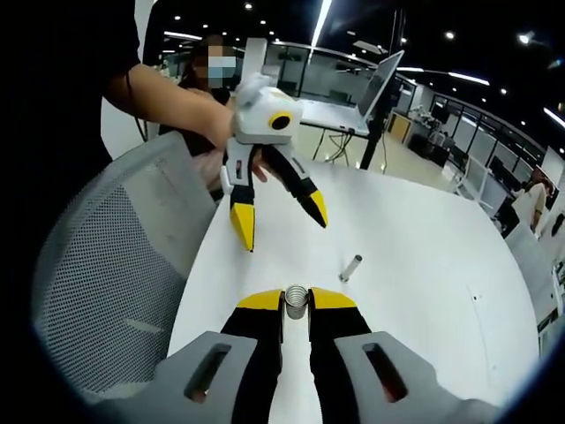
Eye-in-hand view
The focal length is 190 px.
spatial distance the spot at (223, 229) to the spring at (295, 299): 23.4 centimeters
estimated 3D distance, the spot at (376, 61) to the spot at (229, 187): 600.8 centimeters
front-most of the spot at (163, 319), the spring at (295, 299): the spring at (295, 299)
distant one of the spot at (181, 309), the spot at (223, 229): the spot at (223, 229)
